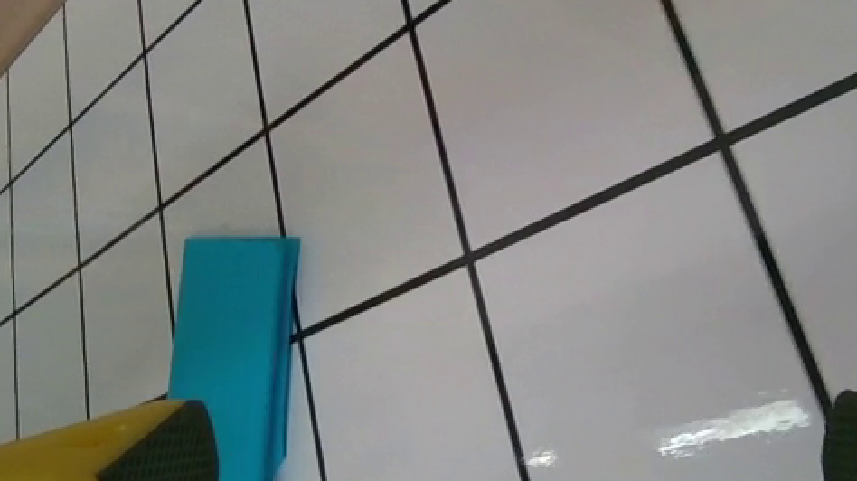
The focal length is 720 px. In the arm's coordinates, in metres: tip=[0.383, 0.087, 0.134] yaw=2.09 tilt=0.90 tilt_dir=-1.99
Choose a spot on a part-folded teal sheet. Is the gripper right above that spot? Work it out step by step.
Part-folded teal sheet: at (234, 317)
Going straight down, the gripper lands at: (796, 376)
Offset right in the image: about -0.252 m
Offset up in the image: about 0.021 m
Image right, in the arm's axes = (cos(yaw), sin(yaw)) = (cos(2.09), sin(2.09)) = (-0.496, 0.868)
Image up, in the arm's axes = (-sin(yaw), cos(yaw)) = (-0.868, -0.496)
Move = offset right * image right + offset up * image up = -0.252 * (-0.496, 0.868) + 0.021 * (-0.868, -0.496) = (0.107, -0.229) m
Goal = tip + move = (0.383, 0.087) + (0.107, -0.229) = (0.490, -0.142) m
Length of the move = sqrt(0.107^2 + (-0.229)^2) = 0.253 m
Lined up (within 0.02 m)? 0.253 >= 0.02, so no
